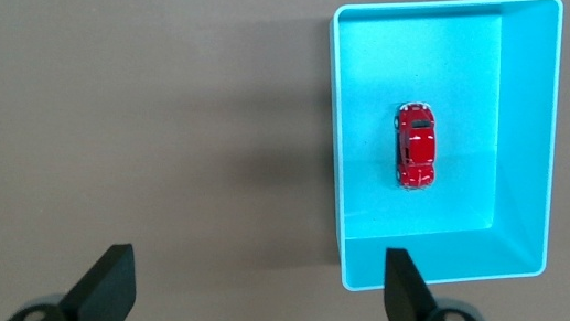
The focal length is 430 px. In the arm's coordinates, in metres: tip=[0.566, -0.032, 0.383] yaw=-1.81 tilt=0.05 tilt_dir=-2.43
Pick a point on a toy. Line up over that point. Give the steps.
Toy: pixel (415, 122)
Where the gripper would land: (268, 107)
Offset right in the picture ≈ 0.178 m
Offset up in the picture ≈ -0.017 m
Picture right, in the arm's axes = (cos(yaw), sin(yaw)) = (cos(-1.81), sin(-1.81)) = (-0.237, -0.972)
Picture up, in the arm's axes = (-sin(yaw), cos(yaw)) = (0.972, -0.237)
Move = offset right * picture right + offset up * picture up = 0.178 * (-0.237, -0.972) + (-0.017) * (0.972, -0.237) = (-0.059, -0.169) m
Target = tip + move = (0.566, -0.032) + (-0.059, -0.169) = (0.507, -0.201) m
Distance to move = sqrt((-0.059)^2 + (-0.169)^2) = 0.179 m
Lined up before moving (within 0.02 m)? 0.179 >= 0.02, so no
